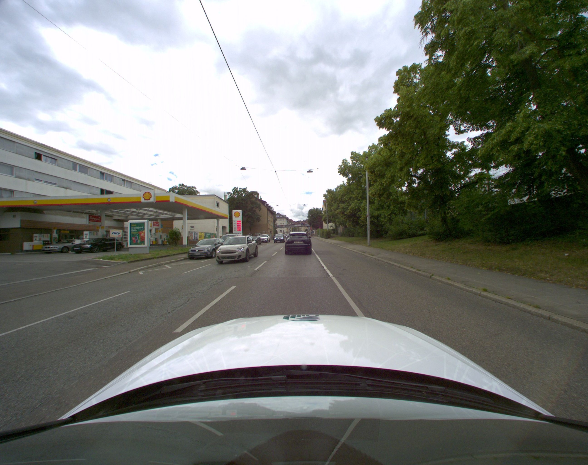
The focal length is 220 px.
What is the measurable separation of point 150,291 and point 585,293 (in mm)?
10513

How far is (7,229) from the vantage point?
24.5 meters

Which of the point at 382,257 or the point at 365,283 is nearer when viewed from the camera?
the point at 365,283

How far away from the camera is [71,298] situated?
6.14 m

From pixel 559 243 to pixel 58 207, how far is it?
3916cm

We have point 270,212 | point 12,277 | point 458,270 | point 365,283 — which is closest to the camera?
point 365,283

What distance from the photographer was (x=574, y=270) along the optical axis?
19.0 feet

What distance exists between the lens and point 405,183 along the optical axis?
43.6 ft

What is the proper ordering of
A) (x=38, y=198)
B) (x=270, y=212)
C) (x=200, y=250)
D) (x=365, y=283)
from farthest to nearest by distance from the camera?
1. (x=270, y=212)
2. (x=38, y=198)
3. (x=200, y=250)
4. (x=365, y=283)

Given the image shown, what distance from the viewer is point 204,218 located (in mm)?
38115

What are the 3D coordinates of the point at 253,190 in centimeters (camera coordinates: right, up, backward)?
(-1322, 1177, -6525)

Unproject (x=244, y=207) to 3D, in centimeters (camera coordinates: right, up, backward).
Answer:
(-1608, 710, -6618)

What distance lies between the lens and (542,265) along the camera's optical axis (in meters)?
6.65

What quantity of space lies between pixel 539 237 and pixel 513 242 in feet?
2.72

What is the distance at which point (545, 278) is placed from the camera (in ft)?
18.8

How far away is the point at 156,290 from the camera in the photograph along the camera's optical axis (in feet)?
21.3

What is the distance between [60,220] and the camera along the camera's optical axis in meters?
26.9

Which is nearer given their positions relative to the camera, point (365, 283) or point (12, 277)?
point (365, 283)

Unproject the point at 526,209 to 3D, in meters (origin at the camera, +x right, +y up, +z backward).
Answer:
(10.58, 1.01, -10.17)

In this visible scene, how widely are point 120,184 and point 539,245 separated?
5103cm

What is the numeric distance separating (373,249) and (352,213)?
908 centimetres

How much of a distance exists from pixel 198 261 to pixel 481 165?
51.2 feet

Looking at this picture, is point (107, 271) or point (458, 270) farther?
point (107, 271)
